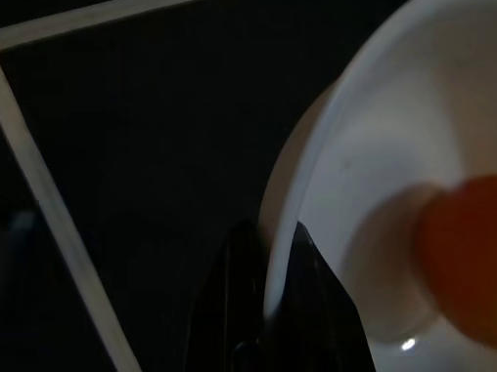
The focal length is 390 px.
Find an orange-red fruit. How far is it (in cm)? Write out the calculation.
Pixel: (477, 231)
Opposite edges: (477, 178), (477, 341)
Size in pixels = 341 - 178 = 163 px
Actual size ≈ 5.5 cm
Depth = focal length * actual size / size in pixels = 390 * 5.5 / 163 = 13.2 cm
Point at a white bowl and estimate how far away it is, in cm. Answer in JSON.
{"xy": [434, 106], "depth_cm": 13.6}
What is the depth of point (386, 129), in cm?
13.0
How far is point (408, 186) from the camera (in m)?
0.14
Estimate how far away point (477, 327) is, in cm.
12.0
